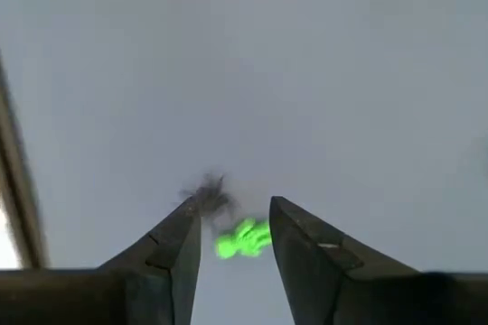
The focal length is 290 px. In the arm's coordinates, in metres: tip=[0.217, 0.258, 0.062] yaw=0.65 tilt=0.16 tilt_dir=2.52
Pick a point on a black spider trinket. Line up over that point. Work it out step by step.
Black spider trinket: at (210, 191)
Going straight down, the gripper lands at: (233, 170)
Gap right in the image ≈ -0.012 m
Gap up in the image ≈ -0.013 m
Image right, in the arm's axes = (cos(yaw), sin(yaw)) = (cos(0.65), sin(0.65)) = (0.796, 0.605)
Image up, in the arm's axes = (-sin(yaw), cos(yaw)) = (-0.605, 0.796)
Move = gap right · image right + gap up · image up = -0.012 · (0.796, 0.605) + (-0.013) · (-0.605, 0.796) = (-0.002, -0.018) m
Goal = tip + move = (0.217, 0.258) + (-0.002, -0.018) = (0.215, 0.240) m
Length of the move = √((-0.002)² + (-0.018)²) = 0.018 m
Lined up to begin with (within 0.02 m)? 0.018 < 0.02, so yes
